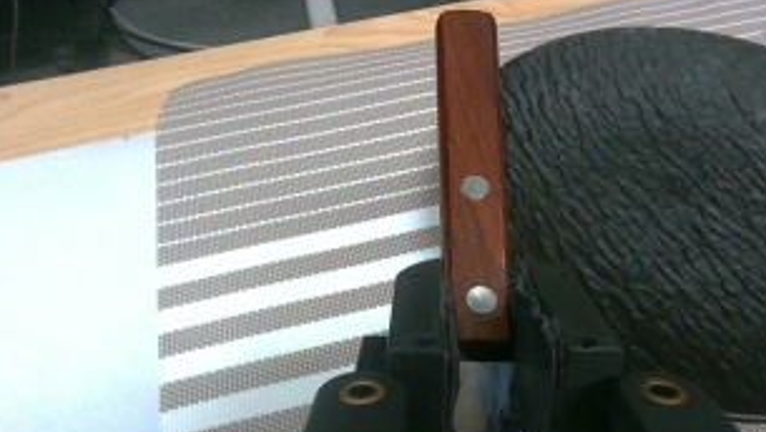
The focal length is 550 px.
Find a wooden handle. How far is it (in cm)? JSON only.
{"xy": [468, 59], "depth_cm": 11.9}
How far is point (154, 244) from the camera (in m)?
0.24
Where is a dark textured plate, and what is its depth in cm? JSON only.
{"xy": [744, 207], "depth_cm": 23.3}
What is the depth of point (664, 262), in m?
0.22
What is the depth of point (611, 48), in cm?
27.4
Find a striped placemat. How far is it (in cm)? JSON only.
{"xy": [297, 141], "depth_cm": 27.5}
